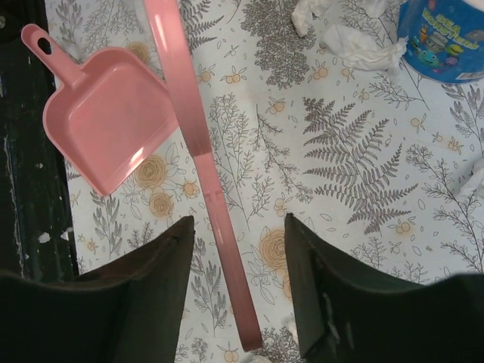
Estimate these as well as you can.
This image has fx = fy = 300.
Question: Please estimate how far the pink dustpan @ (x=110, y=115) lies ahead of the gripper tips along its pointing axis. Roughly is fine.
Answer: 214 millimeters

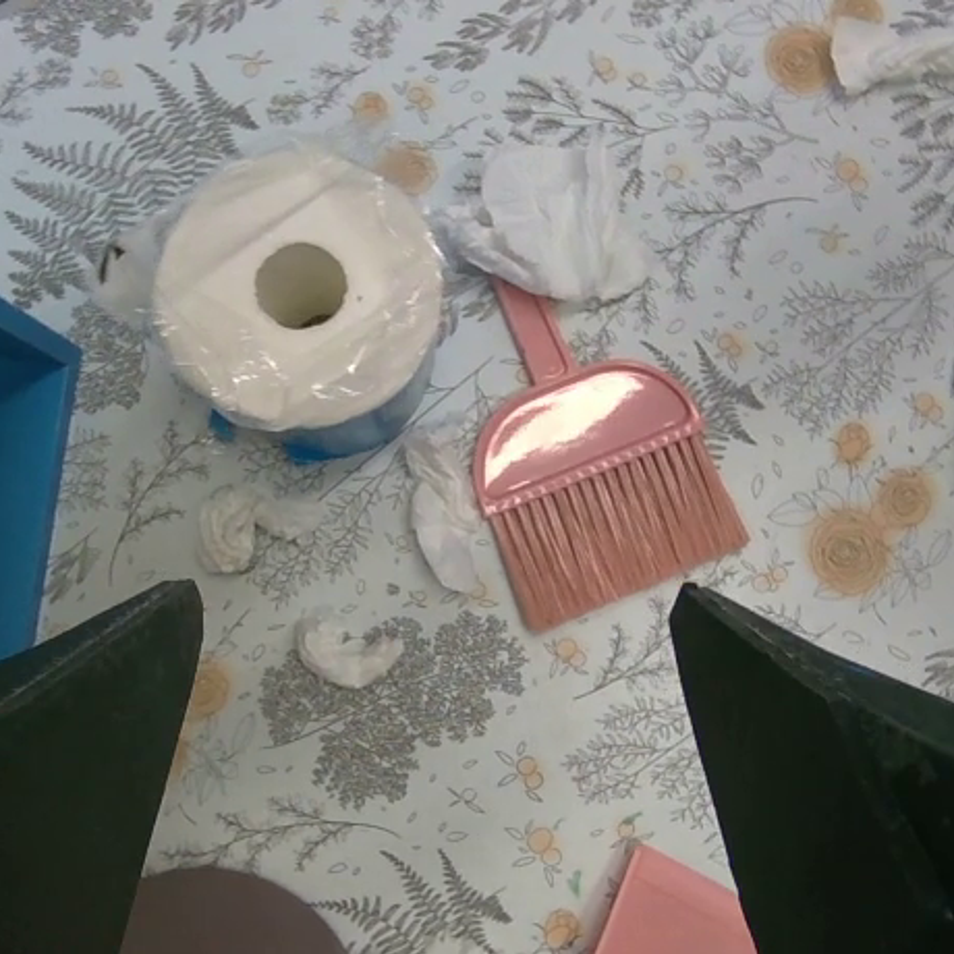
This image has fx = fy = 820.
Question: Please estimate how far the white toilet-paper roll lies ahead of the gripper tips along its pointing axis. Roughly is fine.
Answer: 183 millimeters

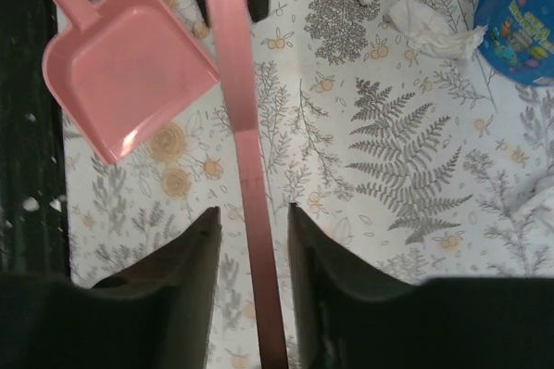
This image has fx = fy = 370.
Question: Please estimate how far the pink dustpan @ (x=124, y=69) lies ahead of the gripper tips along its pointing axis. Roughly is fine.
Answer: 230 millimeters

